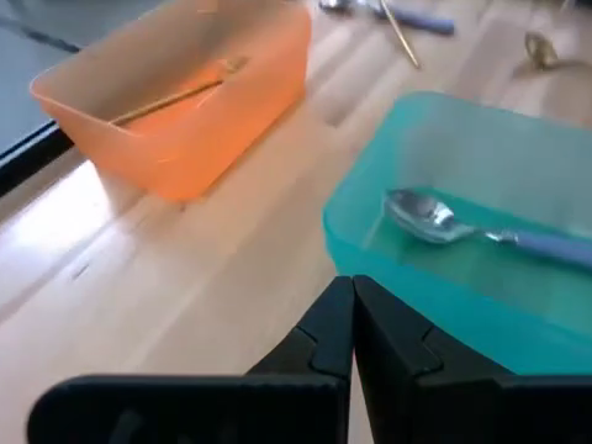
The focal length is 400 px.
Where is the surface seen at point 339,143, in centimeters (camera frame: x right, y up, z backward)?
(3.5, 6.1, -31.3)

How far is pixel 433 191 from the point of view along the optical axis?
270 millimetres

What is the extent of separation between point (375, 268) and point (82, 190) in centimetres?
23.5

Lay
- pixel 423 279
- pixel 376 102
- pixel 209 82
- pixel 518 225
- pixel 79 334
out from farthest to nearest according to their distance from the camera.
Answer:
pixel 209 82
pixel 376 102
pixel 518 225
pixel 79 334
pixel 423 279

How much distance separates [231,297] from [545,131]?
0.657 feet

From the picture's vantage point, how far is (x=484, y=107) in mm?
221

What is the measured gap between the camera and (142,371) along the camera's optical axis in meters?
0.209

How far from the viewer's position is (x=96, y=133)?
262mm

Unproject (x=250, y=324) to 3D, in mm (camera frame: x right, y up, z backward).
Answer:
(-24, -57, -221)

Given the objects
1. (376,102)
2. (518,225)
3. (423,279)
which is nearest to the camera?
(423,279)

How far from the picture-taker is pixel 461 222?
247mm

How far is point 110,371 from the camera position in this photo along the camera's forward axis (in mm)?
211

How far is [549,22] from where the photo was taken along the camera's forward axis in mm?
410

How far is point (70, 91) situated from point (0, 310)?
162 millimetres

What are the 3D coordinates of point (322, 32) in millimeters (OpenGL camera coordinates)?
(29, 206, -434)

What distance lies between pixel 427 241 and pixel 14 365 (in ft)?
0.792

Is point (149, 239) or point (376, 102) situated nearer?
point (149, 239)

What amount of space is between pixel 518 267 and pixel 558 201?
5.0 centimetres

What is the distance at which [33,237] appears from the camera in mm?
277

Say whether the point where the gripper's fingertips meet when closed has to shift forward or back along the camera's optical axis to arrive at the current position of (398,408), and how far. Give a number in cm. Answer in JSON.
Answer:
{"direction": "back", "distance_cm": 4.3}

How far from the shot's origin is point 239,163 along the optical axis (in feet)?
1.010

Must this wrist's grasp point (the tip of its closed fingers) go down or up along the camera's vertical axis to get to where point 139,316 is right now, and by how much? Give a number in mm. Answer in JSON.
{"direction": "down", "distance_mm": 33}

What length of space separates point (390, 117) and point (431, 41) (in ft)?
0.769

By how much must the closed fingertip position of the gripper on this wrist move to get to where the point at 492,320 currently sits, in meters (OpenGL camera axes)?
(0.067, -0.021, -0.055)

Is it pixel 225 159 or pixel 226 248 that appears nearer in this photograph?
pixel 226 248

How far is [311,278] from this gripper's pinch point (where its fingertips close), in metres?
0.128
